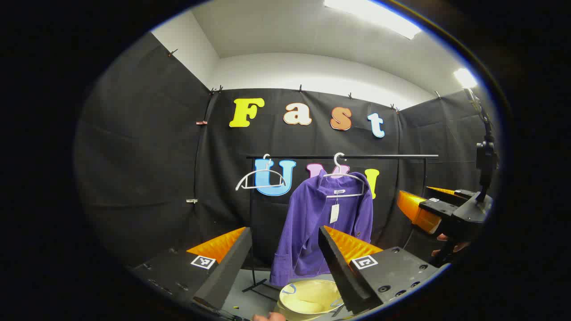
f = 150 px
Input: Compared with the spot at (x=349, y=147), is the spot at (x=217, y=255) closer to the camera? Write 1 for yes and 0 for no.
Output: 1
Input: Find the distance between the spot at (x=306, y=88) and the camera. Use mm. No need to be exact.
Output: 1193 mm
Input: In three-dimensional space, how far apart are the spot at (x=320, y=95) and the spot at (x=217, y=255)? Use mm. No need to be exact.
Output: 1393 mm
Input: what is distance of the spot at (x=306, y=221) to the camera
Use mm. No need to be exact.
Output: 466 mm
